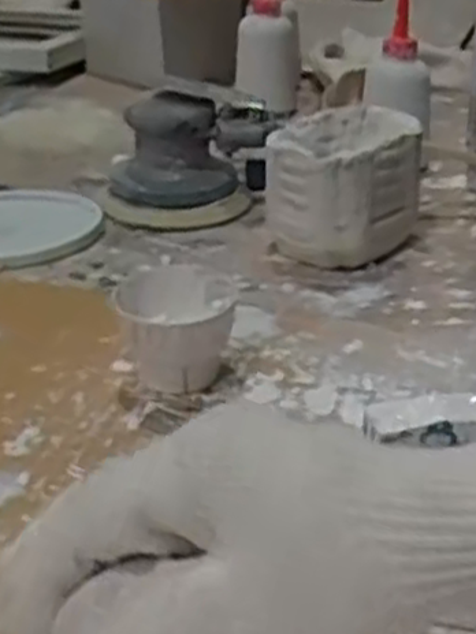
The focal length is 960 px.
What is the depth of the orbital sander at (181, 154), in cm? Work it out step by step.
Opposite edges: (101, 201), (252, 201)
Physical size: about 11.4 cm
Size in pixels = 252 - 101 = 151 px
Depth = focal length * physical size / size in pixels = 960 * 11.4 / 151 = 72.5 cm
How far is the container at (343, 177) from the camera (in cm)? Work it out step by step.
Opposite edges: (344, 105), (344, 268)
Physical size: about 11.4 cm
Size in pixels = 268 - 105 = 163 px
Depth = focal length * physical size / size in pixels = 960 * 11.4 / 163 = 67.1 cm
